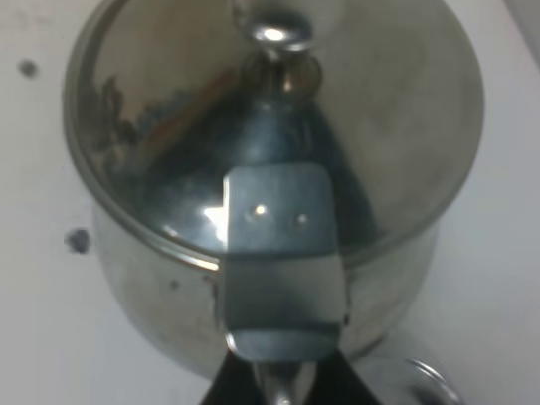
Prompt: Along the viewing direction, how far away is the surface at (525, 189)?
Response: 33.4 cm

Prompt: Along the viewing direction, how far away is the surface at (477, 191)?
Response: 32.2 cm

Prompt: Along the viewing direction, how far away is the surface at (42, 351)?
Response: 22.3 cm

